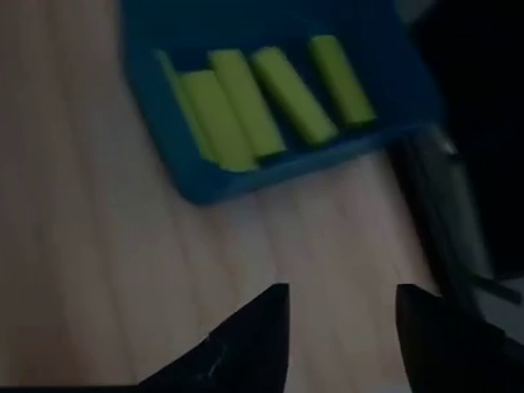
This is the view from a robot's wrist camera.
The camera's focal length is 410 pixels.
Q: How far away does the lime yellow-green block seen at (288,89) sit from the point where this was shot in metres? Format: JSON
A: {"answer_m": 0.286}
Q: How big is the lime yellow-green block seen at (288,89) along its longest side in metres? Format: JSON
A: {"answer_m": 0.078}
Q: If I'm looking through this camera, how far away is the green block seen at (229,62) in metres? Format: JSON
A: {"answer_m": 0.267}
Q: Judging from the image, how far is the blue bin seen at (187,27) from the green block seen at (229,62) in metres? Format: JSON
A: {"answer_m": 0.032}
